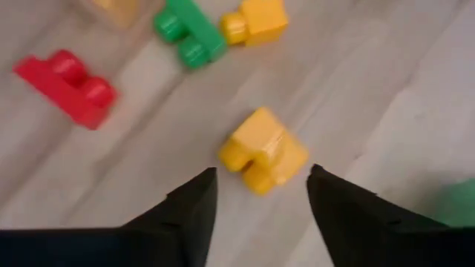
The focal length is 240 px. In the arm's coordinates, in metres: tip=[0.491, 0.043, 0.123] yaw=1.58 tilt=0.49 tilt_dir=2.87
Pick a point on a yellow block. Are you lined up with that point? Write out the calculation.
Yellow block: pixel (264, 150)
Going straight down, the gripper lands at: (233, 168)
Error right in the picture: about 0.025 m
Error up in the picture: about 0.015 m
Picture right, in the arm's axes = (cos(yaw), sin(yaw)) = (cos(1.58), sin(1.58)) = (-0.009, 1.000)
Picture up, in the arm's axes = (-sin(yaw), cos(yaw)) = (-1.000, -0.009)
Move = error right * picture right + error up * picture up = 0.025 * (-0.009, 1.000) + 0.015 * (-1.000, -0.009) = (-0.015, 0.025) m
New position = tip + move = (0.491, 0.043) + (-0.015, 0.025) = (0.476, 0.068) m
Length of the move = sqrt((-0.015)^2 + 0.025^2) = 0.029 m
Lined up (within 0.02 m)? 0.029 >= 0.02, so no
